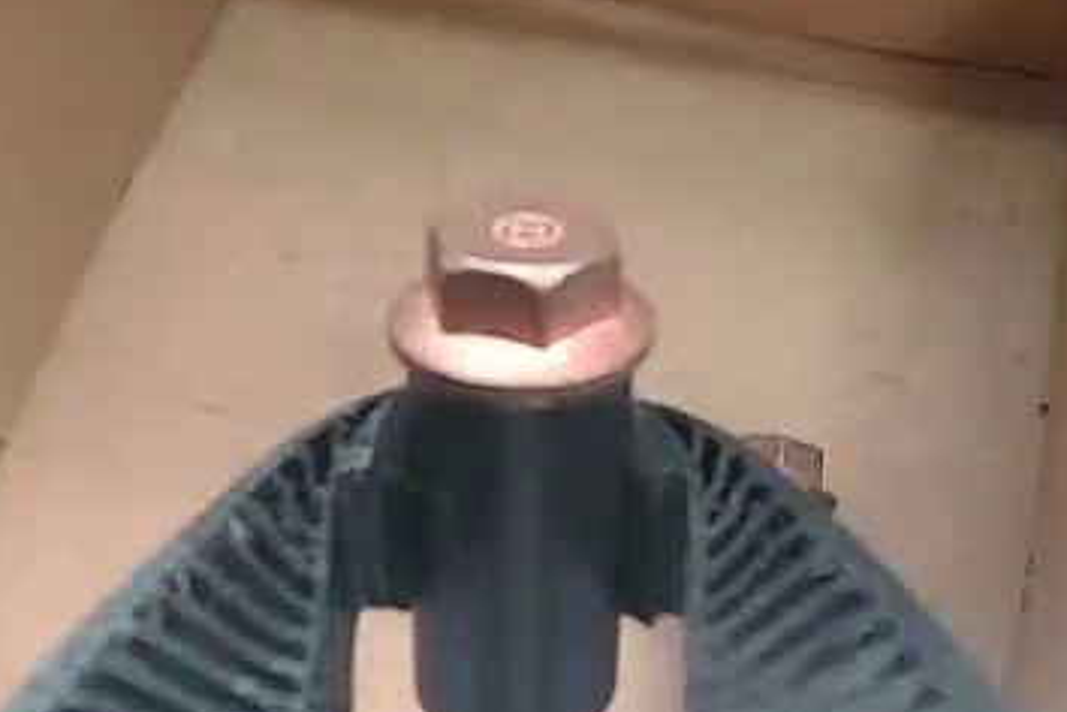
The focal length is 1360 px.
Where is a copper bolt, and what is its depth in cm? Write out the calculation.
Position in the image: (525, 306)
Endpoints: (521, 200), (521, 393)
Size in the image = 393 − 200 = 193 px
True size ≈ 1.6 cm
Depth = focal length × true size ÷ size in the image = 1360 × 1.6 ÷ 193 = 11.3 cm
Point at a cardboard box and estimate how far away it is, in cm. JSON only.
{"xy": [251, 10], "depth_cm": 28.7}
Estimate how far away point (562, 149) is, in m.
0.265
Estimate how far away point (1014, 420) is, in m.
0.232
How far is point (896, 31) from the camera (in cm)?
26.2
